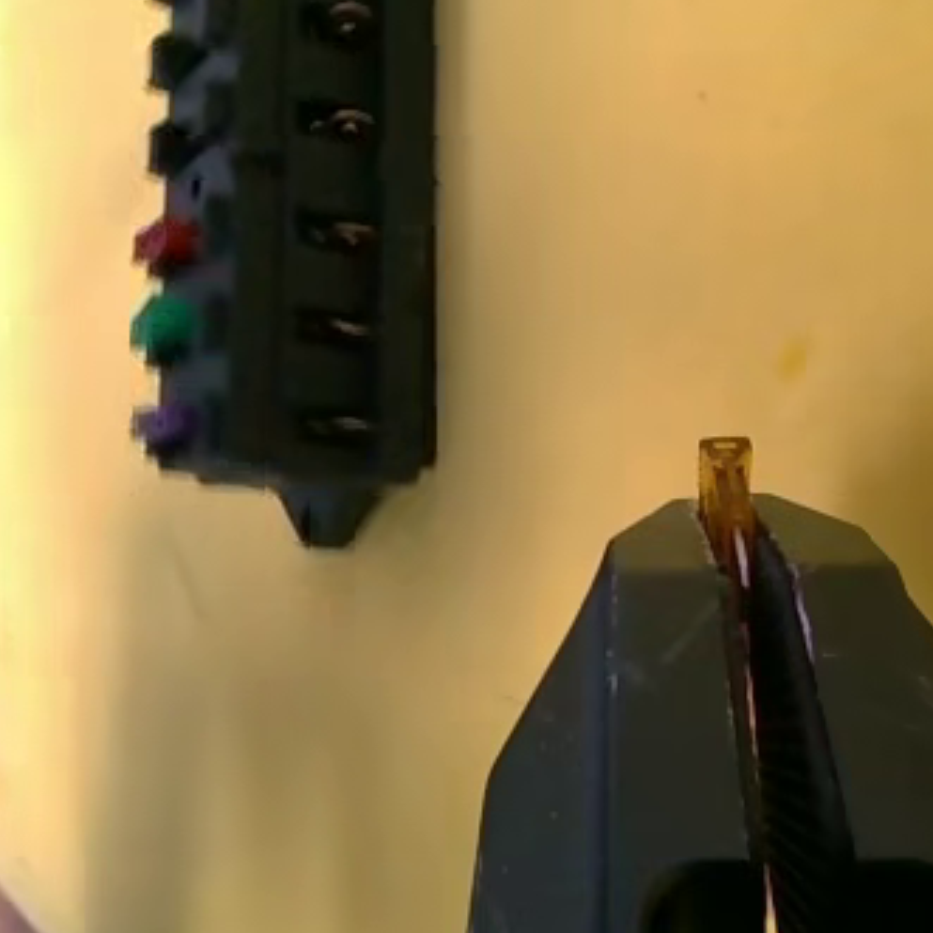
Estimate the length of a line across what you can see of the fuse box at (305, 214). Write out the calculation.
Real size ≈ 4.5 cm
Endpoints: (162, 214), (435, 214)
Size in pixels = 435 - 162 = 273 px
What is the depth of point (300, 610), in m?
0.211
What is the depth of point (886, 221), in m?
0.104
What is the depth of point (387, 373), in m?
0.165
